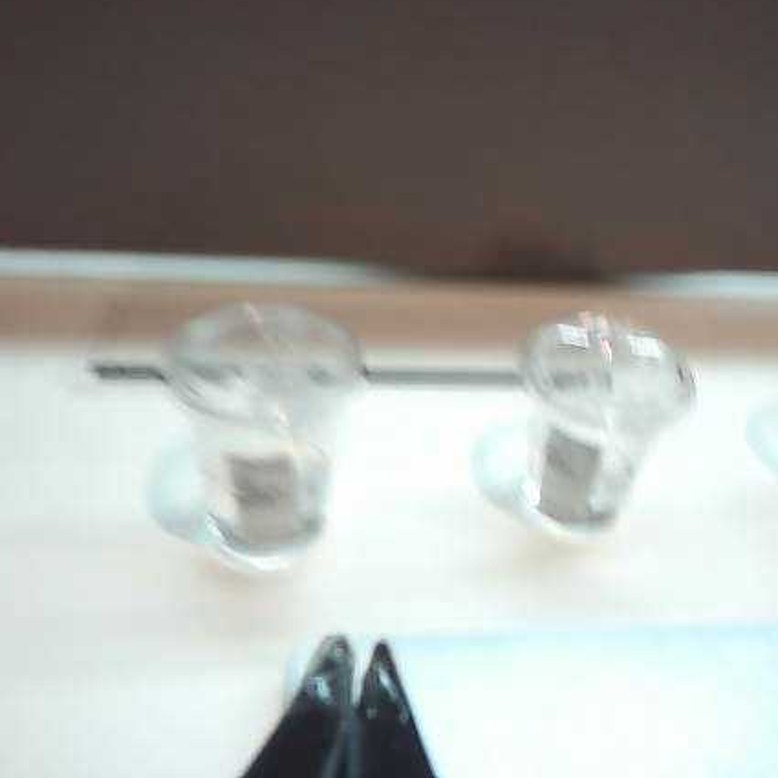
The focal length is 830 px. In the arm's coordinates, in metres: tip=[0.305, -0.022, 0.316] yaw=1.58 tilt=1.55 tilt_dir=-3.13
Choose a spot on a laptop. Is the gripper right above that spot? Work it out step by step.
Laptop: pixel (665, 698)
Where the gripper would land: below the image
Error right in the image ~ 0.130 m
Error up in the image ~ 0.196 m
Image right, in the arm's axes = (cos(yaw), sin(yaw)) = (cos(1.58), sin(1.58)) = (-0.009, 1.000)
Image up, in the arm's axes = (-sin(yaw), cos(yaw)) = (-1.000, -0.009)
Move = error right * image right + error up * image up = 0.130 * (-0.009, 1.000) + 0.196 * (-1.000, -0.009) = (-0.197, 0.128) m
Goal = tip + move = (0.305, -0.022) + (-0.197, 0.128) = (0.108, 0.106) m
Distance to move = sqrt((-0.197)**2 + 0.128**2) = 0.235 m
Lined up (within 0.02 m)? 0.235 >= 0.02, so no
